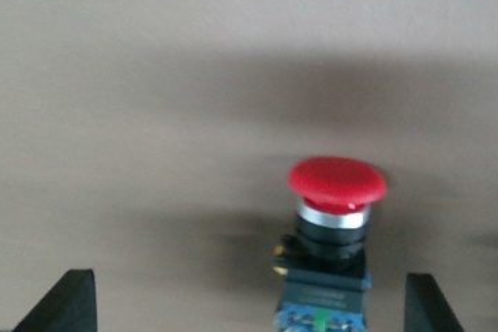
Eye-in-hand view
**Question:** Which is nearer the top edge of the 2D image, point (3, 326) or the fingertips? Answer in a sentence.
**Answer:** The fingertips are nearer the top of the 2D image than point (3, 326).

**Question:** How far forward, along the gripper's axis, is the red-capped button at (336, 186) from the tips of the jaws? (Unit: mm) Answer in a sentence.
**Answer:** The forward distance from the fingertips along the gripper's pointing direction to the red-capped button at (336, 186) is 39 mm.

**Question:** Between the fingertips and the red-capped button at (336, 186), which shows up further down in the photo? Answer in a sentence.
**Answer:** The fingertips are further down in the photo.

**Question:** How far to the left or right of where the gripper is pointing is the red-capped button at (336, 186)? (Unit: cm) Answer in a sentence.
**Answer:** The sideways correction needed to align the end effector with the red-capped button at (336, 186) is 2.9 cm right.

